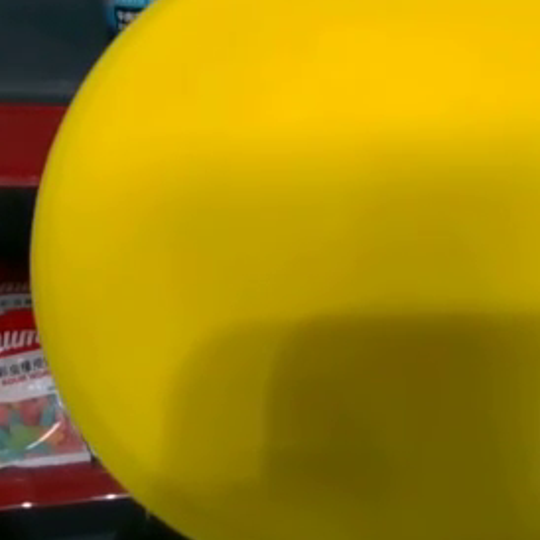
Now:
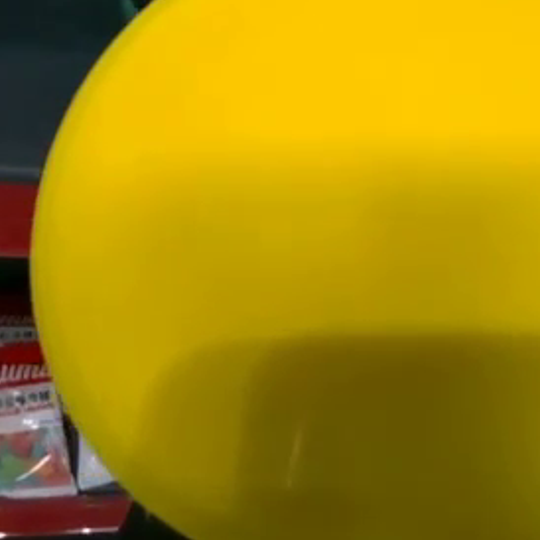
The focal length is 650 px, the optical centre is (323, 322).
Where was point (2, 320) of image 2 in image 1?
[3, 288]
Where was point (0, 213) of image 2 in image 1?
out of view
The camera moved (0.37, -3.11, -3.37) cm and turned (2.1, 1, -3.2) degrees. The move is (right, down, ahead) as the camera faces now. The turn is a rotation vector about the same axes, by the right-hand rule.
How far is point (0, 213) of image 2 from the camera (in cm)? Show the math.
In image 1: out of view, so can't triangulate
Estimated depth ≈ 34.6 cm
